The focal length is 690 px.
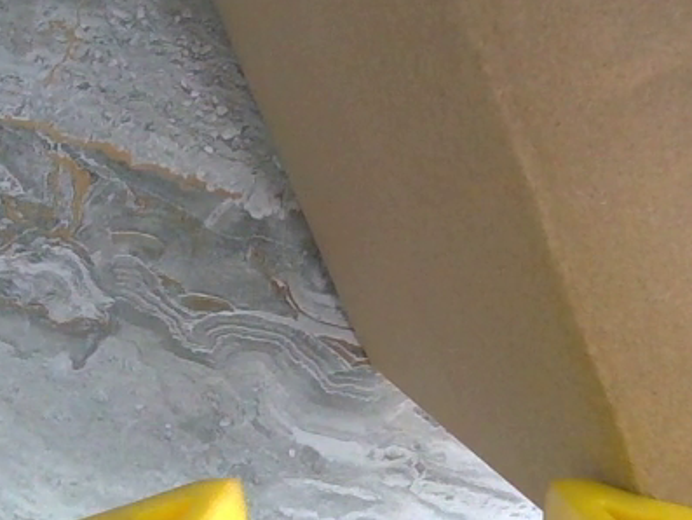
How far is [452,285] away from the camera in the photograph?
0.382ft

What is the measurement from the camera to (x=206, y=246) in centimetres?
22.3

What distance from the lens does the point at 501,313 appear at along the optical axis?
0.101 metres

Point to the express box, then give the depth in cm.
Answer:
(610,133), 8.0 cm

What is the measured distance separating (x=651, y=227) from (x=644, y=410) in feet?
0.074

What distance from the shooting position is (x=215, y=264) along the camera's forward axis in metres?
0.224

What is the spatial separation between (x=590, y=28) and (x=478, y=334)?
2.12 inches

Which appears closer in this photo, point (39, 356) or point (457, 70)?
point (457, 70)

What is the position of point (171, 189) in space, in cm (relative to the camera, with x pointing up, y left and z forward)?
(2.2, 5.5, 22.0)

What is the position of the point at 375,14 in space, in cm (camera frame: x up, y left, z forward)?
(3.5, -0.4, 9.8)

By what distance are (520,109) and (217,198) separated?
0.159m

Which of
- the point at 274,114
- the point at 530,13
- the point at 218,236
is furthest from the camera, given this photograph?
the point at 218,236

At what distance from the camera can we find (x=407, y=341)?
166mm

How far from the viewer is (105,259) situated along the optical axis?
216mm

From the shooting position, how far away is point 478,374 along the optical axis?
0.123 meters

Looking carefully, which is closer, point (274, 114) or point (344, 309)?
point (274, 114)

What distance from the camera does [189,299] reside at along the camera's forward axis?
0.222m

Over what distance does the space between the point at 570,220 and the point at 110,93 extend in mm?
175
